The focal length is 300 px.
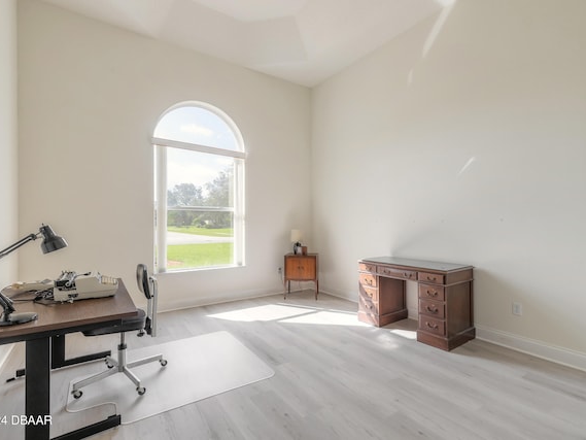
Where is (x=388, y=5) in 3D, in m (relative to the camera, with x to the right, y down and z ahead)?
(1.07, -2.39, 3.32)

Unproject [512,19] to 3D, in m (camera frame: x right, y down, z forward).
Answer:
(2.04, -1.87, 2.74)

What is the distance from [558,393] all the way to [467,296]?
106 centimetres

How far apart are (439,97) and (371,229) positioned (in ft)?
5.93

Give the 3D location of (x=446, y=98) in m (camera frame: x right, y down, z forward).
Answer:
(1.70, -1.34, 3.27)

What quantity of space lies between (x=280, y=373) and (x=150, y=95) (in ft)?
11.8

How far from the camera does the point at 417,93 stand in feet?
11.7

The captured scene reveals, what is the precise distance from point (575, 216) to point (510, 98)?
121 cm

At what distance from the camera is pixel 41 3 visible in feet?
10.7

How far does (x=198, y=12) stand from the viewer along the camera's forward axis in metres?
3.62

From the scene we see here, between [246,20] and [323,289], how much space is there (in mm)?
4076

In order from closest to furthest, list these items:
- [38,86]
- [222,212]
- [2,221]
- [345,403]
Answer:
[345,403] < [2,221] < [38,86] < [222,212]

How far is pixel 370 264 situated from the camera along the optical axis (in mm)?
3459

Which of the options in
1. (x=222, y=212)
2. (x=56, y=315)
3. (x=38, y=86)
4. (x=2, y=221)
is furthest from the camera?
(x=222, y=212)

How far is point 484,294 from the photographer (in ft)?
9.72

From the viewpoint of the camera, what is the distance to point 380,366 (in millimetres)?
2451

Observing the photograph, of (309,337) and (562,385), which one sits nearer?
(562,385)

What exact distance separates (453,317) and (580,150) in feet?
5.72

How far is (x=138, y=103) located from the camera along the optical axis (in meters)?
3.77

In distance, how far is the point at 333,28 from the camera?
12.4ft

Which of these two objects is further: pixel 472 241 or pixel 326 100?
pixel 326 100

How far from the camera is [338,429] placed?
172 cm
